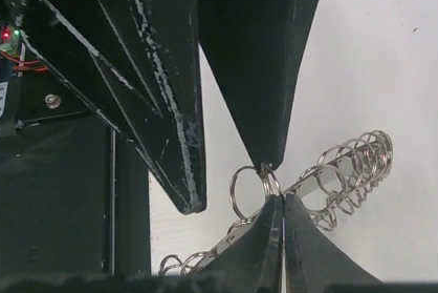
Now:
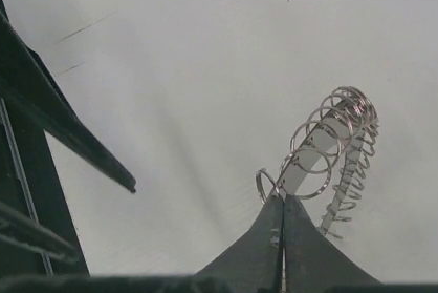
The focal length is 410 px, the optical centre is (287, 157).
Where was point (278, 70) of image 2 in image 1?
[384, 96]
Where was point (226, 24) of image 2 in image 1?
[347, 36]
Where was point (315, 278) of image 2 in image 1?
on the gripper
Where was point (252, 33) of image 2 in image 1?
[369, 52]
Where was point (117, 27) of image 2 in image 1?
hidden
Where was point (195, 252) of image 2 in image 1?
hidden
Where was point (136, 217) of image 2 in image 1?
[208, 191]
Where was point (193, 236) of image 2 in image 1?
hidden
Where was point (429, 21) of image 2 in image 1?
out of view
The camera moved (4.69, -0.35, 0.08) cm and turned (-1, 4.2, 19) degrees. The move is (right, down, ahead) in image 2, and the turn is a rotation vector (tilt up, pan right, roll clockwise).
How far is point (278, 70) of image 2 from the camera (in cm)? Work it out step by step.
In image 1: (384, 96)
Lens distortion: small
Without the rotation = (384, 96) rotated by (1, -4.2, -19) degrees = (328, 66)
Disparity in x = 328 − 278 = 50 px
Pixels from centre = 328 − 287 = 41 px
Depth = (focal length × move right − pixels from centre × move ahead) ÷ disparity = (410 × 4.69 − 41 × 0.08) ÷ 50 = (1922.9 − 3.28) ÷ 50 = 1919.62 ÷ 50 = 38.4 cm
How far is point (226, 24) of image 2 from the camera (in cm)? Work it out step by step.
In image 1: (347, 36)
Lens distortion: small
Without the rotation = (347, 36) rotated by (1, -4.2, -19) degrees = (274, 21)
Disparity in x = 274 − 226 = 48 px
Pixels from centre = 274 − 287 = -13 px
Depth = (focal length × move right − pixels from centre × move ahead) ÷ disparity = (410 × 4.69 − (-13) × 0.08) ÷ 48 = (1922.9 − (-1.04)) ÷ 48 = 1923.94 ÷ 48 = 40.1 cm
